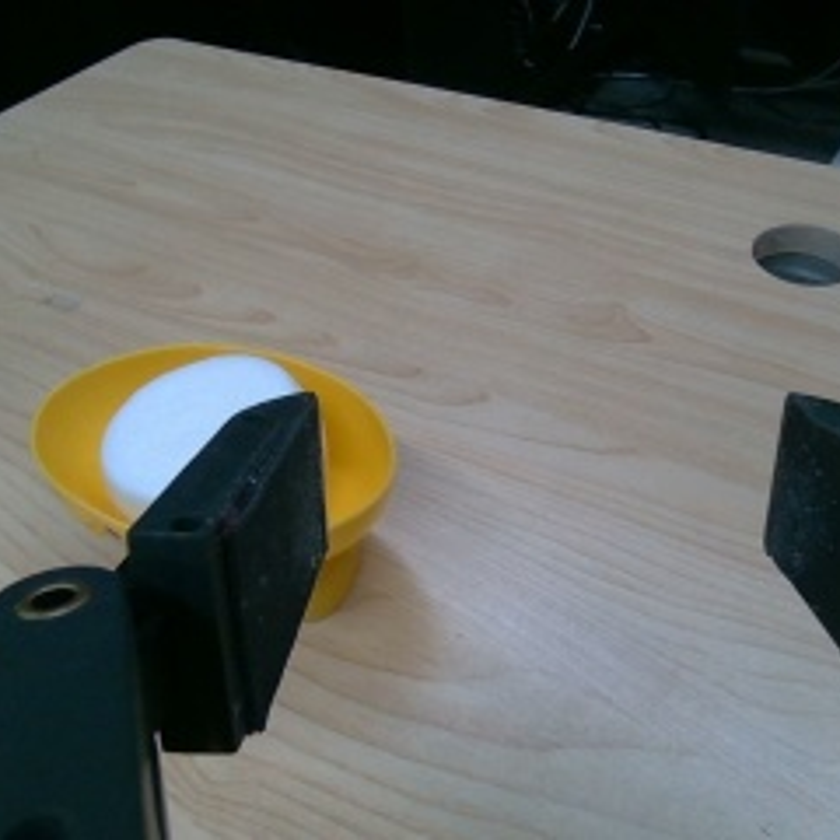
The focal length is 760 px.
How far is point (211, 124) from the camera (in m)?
0.502
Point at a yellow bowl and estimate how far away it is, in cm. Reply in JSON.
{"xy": [82, 404], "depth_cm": 25.7}
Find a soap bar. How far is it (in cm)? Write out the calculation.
Pixel: (183, 404)
Endpoints: (106, 478), (260, 357)
Size in pixels = √((260 − 106)² + (478 − 357)²) = 196 px
Physical size ≈ 5.9 cm
Distance = focal length × physical size / size in pixels = 760 × 5.9 / 196 = 22.9 cm
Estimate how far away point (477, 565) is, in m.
0.263
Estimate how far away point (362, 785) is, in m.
0.216
